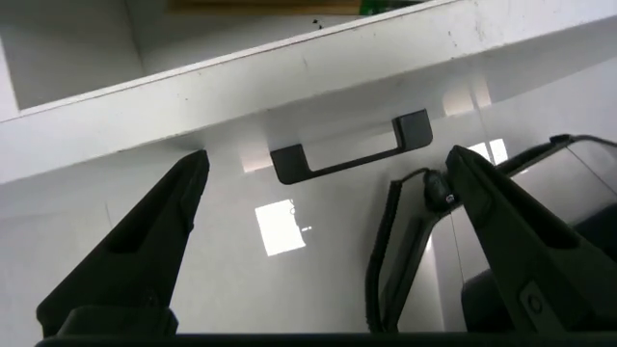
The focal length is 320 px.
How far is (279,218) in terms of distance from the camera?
2.034 feet

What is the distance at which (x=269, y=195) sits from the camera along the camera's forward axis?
2.026 ft

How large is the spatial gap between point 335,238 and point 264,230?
141mm

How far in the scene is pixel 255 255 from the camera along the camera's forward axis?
624 millimetres

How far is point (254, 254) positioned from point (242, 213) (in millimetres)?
86

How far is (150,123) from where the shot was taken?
4.22 inches

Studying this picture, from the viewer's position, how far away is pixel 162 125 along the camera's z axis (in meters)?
0.107

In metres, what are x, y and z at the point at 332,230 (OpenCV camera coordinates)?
(0.052, 0.103, 0.623)

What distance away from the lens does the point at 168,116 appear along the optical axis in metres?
0.107

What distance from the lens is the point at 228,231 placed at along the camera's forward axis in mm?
621

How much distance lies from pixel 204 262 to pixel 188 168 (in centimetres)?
57.1

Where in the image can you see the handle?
(414, 131)

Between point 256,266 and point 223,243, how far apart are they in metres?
0.082

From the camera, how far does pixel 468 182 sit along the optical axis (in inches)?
4.25

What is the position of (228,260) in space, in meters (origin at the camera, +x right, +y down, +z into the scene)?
(-0.157, 0.164, 0.626)
